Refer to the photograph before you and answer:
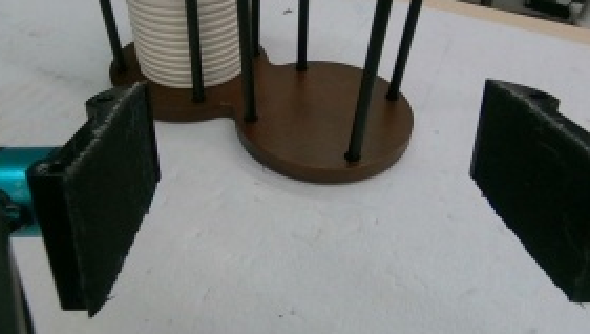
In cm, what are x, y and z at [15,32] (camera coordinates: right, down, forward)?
(-22.3, -10.7, 34.8)

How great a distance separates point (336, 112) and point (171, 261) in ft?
0.419

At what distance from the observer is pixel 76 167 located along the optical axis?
7.4cm

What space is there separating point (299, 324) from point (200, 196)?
84 millimetres

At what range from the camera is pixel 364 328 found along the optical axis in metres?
0.190

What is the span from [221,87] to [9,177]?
0.212 metres

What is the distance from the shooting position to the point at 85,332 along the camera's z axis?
0.182 m

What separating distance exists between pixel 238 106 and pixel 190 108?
2.9 centimetres

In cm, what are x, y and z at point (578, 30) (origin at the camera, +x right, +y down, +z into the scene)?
(24.8, -12.0, 39.8)

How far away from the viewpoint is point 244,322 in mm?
190

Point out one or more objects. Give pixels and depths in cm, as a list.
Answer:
- holder (297, 106): 27.4 cm

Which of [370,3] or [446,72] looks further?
[370,3]

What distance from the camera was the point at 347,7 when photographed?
1.317 ft

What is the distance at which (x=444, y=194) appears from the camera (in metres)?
0.244

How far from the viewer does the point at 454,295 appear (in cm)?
20.3

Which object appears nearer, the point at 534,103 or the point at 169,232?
the point at 534,103

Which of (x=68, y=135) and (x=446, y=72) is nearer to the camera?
(x=68, y=135)

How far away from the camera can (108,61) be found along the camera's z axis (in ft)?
1.054
